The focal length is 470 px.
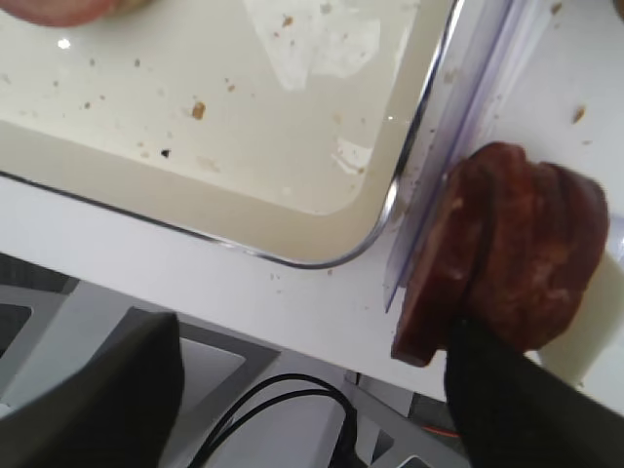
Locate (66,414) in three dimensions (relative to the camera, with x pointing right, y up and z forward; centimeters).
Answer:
(-3.8, -3.0, 7.4)

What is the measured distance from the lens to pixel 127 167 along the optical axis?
0.634 feet

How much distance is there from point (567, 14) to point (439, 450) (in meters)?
0.268

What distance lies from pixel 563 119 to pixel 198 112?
0.424 ft

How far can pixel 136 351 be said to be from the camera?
9.5cm

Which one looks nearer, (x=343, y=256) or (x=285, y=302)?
(x=343, y=256)

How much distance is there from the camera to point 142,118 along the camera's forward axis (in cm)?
18.7

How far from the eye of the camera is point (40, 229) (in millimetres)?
223

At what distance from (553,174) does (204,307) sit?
16.0 centimetres

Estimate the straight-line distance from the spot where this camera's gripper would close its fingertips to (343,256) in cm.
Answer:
5.4

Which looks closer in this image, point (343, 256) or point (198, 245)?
point (343, 256)

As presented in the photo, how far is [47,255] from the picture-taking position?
0.752 ft

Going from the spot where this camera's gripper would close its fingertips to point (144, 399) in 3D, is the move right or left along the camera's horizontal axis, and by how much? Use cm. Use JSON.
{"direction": "left", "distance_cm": 3.4}

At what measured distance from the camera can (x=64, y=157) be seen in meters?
0.192

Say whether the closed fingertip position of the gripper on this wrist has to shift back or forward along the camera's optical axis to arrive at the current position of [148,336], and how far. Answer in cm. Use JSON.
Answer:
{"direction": "back", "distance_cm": 1.8}

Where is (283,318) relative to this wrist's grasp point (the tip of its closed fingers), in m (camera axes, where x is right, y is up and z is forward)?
(-0.014, -0.013, 0.101)

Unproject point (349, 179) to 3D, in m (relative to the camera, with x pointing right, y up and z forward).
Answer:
(0.013, 0.015, 0.182)

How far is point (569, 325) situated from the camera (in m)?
0.131

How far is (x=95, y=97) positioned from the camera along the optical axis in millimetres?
187

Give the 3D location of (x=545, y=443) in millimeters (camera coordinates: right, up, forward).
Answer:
(35, -34, 73)

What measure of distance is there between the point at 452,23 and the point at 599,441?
0.107 m

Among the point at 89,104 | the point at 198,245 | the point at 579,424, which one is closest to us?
the point at 579,424

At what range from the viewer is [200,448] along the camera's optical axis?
320 millimetres

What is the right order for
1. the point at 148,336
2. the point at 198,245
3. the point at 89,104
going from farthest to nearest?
the point at 198,245 → the point at 89,104 → the point at 148,336

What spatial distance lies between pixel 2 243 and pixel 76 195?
83 mm

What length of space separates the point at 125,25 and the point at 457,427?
0.549 feet

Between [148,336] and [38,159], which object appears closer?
[148,336]
